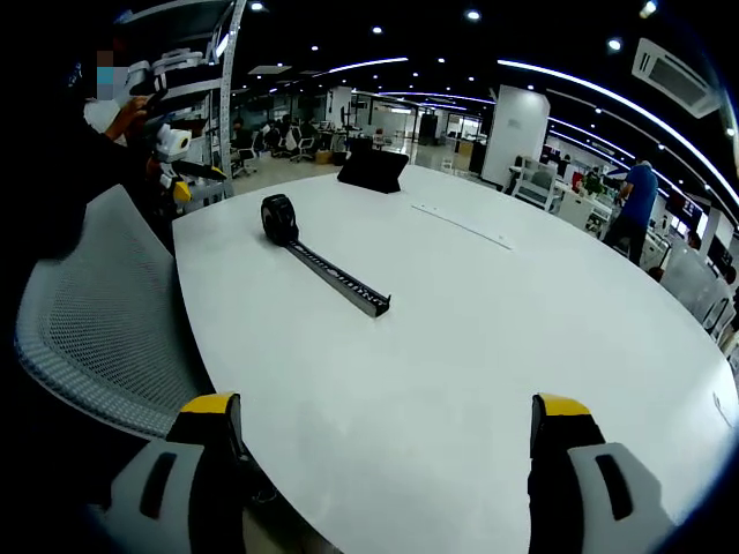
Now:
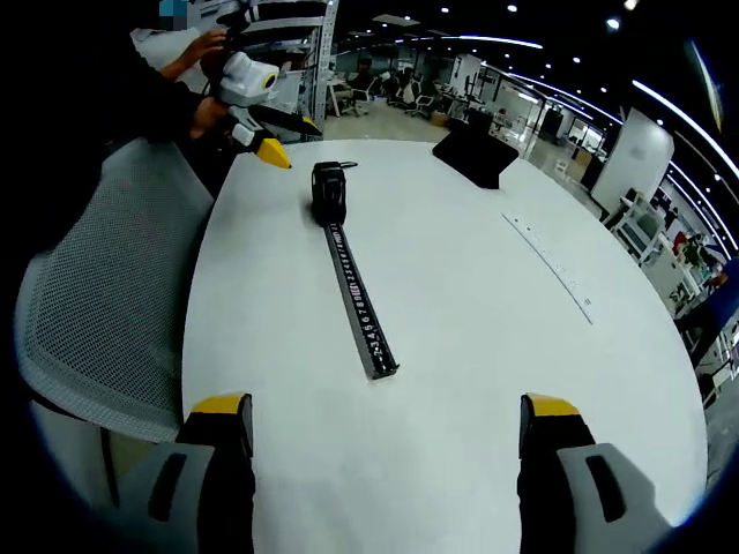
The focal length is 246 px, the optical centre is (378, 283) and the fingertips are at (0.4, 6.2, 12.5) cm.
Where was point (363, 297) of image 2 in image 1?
[340, 273]
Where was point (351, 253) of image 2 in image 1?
[316, 254]
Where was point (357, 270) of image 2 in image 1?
[326, 261]
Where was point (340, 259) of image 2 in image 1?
[309, 259]
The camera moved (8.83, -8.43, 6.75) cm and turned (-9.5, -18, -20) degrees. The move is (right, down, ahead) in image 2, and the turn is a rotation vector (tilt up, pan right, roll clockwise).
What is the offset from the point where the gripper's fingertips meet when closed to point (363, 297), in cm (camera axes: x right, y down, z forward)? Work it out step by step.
In image 1: (340, 273)
Lens distortion: small
With the camera's turn undone = (340, 273) rotated by (9.5, 18, 20) degrees = (430, 233)
Parallax in x = 430 - 363 = 67 px
Pixels from centre = 430 - 378 = 52 px
Depth = (focal length * move right - pixels from centre * move ahead) / parallax = (246 * 8.83 - 52 * 6.75) / 67 = (2172.18 - 351) / 67 = 1821.18 / 67 = 27.2 cm
Right of the camera = (x - centre x) * depth / focal length = (363 - 378) * 27.2 / 246 = -1.7 cm
Down from the camera = (y - centre y) * depth / focal length = (297 - 283) * 27.2 / 246 = 1.5 cm
From the fingertips = (right, down, depth) - fingertips = (-1.7, 1.5, 27.2) - (0.4, 6.2, 12.5) = (-2.1, -4.7, 14.7) cm
Is that point where the fingertips would close? no
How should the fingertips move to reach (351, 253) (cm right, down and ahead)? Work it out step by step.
In image 1: (316, 254)
Lens distortion: small
With the camera's turn undone = (316, 254) rotated by (9.5, 18, 20) degrees = (413, 206)
Parallax in x = 413 - 351 = 62 px
Pixels from centre = 413 - 378 = 35 px
Depth = (focal length * move right - pixels from centre * move ahead) / parallax = (246 * 8.83 - 35 * 6.75) / 62 = (2172.18 - 236.25) / 62 = 1935.93 / 62 = 31.2 cm
Right of the camera = (x - centre x) * depth / focal length = (351 - 378) * 31.2 / 246 = -3.4 cm
Down from the camera = (y - centre y) * depth / focal length = (253 - 283) * 31.2 / 246 = -3.8 cm
From the fingertips = (right, down, depth) - fingertips = (-3.4, -3.8, 31.2) - (0.4, 6.2, 12.5) = (-3.8, -10.0, 18.7) cm
Is that point where the fingertips would close? no
